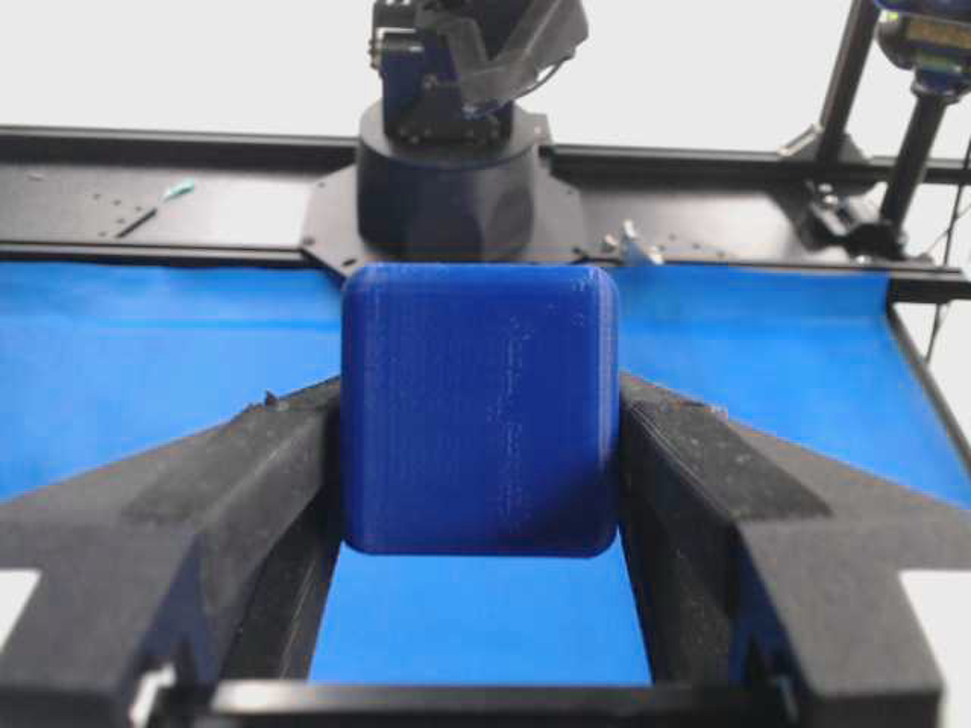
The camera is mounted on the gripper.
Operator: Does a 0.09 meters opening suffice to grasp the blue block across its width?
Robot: Yes
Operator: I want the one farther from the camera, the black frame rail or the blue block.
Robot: The black frame rail is the farther one.
